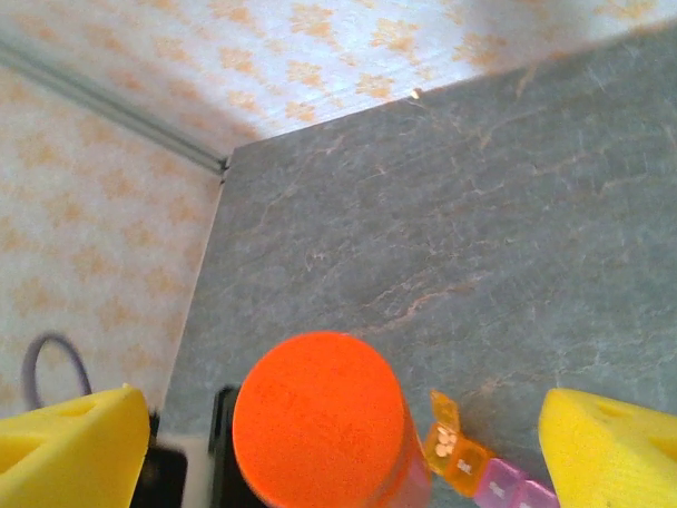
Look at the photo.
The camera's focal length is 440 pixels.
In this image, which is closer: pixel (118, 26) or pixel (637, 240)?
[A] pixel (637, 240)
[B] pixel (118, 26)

A

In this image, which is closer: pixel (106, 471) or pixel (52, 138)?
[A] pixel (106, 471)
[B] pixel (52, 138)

A

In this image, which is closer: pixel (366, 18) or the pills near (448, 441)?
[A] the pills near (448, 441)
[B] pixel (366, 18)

A

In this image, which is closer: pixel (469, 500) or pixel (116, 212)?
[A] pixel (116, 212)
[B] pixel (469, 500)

B

